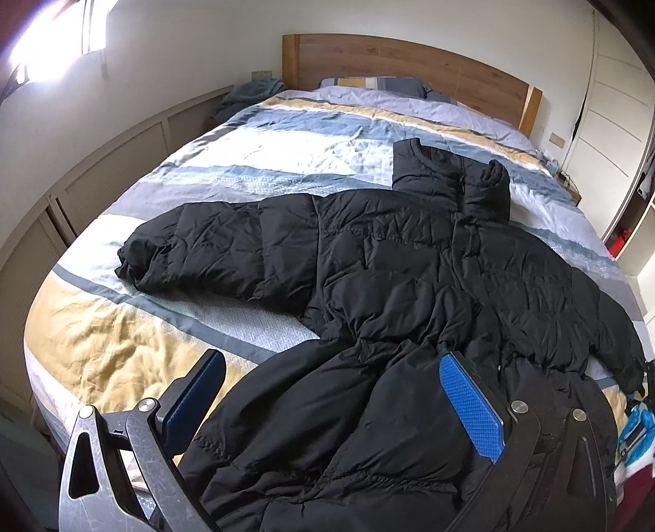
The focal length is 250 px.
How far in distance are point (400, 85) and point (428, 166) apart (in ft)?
4.165

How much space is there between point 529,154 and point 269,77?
1804 mm

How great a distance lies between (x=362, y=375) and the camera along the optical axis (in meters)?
0.224

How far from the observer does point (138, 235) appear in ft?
1.004

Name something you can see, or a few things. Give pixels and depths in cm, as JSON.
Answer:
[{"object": "striped bed", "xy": [135, 352], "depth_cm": 26.4}]

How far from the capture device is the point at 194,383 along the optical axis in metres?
0.077

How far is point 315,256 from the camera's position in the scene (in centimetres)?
33.6

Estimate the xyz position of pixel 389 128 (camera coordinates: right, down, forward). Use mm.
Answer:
(233, -610, 876)

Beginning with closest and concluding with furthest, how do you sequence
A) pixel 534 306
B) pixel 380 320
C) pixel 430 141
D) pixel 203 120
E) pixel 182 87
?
pixel 380 320, pixel 534 306, pixel 430 141, pixel 182 87, pixel 203 120

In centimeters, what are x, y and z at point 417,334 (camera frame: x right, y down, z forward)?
(9.1, 5.9, 25.5)

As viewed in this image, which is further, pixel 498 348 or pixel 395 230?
pixel 395 230

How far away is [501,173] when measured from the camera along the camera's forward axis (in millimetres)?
457

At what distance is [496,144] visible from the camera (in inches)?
40.54

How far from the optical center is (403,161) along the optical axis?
502mm

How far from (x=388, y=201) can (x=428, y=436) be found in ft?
1.179

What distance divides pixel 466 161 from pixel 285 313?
633 mm

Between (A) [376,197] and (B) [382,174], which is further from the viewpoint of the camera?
(B) [382,174]

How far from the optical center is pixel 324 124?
2.826 feet
